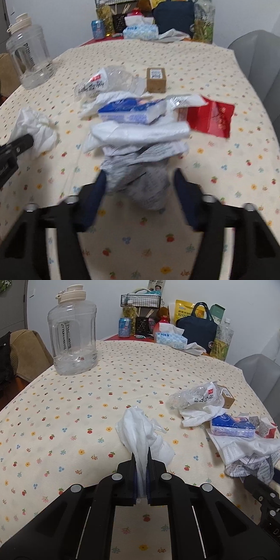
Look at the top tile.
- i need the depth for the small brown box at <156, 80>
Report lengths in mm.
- around 217 millimetres
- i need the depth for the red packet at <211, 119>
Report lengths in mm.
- around 169 millimetres
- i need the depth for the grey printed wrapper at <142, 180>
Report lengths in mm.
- around 107 millimetres
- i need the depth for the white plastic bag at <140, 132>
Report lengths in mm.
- around 107 millimetres
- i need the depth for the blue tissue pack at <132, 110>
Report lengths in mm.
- around 150 millimetres
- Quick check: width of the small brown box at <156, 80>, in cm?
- around 3.1 centimetres
